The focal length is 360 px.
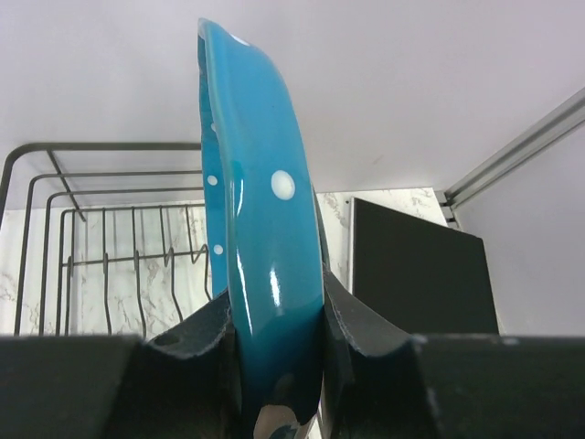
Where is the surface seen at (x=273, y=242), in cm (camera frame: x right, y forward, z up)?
(-0.4, 9.2, -0.6)

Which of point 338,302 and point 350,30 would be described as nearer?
point 338,302

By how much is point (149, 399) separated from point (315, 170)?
0.44 m

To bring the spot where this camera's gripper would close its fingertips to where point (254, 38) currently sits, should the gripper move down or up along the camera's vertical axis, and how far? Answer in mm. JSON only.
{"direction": "up", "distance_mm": 154}

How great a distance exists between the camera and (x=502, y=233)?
562 millimetres

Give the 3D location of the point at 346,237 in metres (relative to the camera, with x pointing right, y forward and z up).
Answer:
(0.080, 0.510, -0.024)

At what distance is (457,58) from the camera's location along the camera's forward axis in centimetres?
32.7

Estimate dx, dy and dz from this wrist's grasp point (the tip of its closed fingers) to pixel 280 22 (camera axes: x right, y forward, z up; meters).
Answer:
(-0.006, 0.104, 0.162)

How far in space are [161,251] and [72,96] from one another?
7.88 inches

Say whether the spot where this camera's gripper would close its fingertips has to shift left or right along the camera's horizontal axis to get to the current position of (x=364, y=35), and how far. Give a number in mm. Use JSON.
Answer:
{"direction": "right", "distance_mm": 60}

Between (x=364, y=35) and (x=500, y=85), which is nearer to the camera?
(x=364, y=35)

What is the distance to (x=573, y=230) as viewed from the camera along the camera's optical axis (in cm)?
46.5

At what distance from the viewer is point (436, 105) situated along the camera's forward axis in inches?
15.37

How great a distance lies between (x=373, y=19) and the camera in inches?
10.56

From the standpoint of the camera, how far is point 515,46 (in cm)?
32.9

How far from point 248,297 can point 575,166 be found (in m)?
0.54

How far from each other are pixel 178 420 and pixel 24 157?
1.200 ft

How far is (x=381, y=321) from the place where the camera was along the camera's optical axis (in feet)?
0.28

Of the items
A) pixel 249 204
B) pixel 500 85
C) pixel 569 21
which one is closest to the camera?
pixel 249 204

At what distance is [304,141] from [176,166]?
0.14 m

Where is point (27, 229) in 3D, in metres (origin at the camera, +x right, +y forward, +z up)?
(-0.255, 0.343, -0.008)

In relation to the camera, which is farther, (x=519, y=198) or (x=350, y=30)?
(x=519, y=198)

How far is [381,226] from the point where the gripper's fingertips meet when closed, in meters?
0.39

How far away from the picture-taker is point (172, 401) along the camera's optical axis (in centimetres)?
4.9

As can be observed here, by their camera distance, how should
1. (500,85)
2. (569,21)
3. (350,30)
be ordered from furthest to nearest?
1. (500,85)
2. (569,21)
3. (350,30)

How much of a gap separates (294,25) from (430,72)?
152 millimetres

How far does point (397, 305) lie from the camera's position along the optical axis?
46.7 cm
